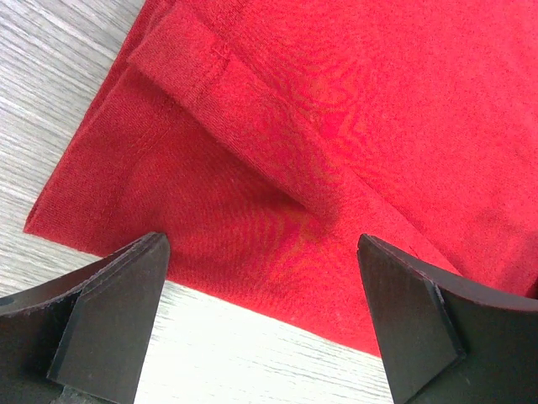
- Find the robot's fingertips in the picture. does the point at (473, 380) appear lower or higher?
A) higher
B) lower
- B
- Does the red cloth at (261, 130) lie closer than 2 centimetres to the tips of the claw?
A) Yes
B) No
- B
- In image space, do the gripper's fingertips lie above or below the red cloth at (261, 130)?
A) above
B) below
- B
